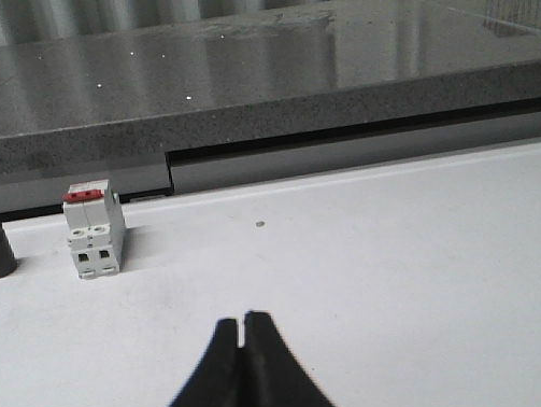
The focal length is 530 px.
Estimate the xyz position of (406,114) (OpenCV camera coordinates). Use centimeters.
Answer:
(14.1, -9.3, 56.7)

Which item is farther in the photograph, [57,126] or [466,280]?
[57,126]

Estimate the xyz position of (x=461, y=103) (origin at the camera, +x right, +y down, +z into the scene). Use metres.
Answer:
(0.199, -0.104, 0.571)

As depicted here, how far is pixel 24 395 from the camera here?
1.118ft

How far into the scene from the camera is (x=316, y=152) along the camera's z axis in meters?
0.594

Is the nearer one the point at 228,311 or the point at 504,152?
the point at 228,311

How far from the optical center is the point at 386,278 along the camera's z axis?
42.0 cm

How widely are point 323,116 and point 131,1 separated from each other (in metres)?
0.618

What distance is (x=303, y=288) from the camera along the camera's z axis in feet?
1.369

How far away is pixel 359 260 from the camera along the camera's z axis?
1.459 ft

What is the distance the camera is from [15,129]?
529 millimetres

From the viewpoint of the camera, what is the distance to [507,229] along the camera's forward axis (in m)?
0.467

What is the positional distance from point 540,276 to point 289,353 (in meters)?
0.373

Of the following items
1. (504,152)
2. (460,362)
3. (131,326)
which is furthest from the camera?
(504,152)

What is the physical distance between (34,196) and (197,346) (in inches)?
11.59

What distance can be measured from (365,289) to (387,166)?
222 millimetres

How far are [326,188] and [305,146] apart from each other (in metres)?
0.057

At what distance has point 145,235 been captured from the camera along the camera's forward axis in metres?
0.511

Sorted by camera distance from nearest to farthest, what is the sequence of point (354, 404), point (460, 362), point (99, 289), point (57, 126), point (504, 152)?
point (354, 404) < point (460, 362) < point (99, 289) < point (57, 126) < point (504, 152)

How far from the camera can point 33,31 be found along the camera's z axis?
1012 mm

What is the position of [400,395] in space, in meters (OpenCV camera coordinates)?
(0.077, 0.114, 0.320)

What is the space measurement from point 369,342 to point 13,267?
0.321m
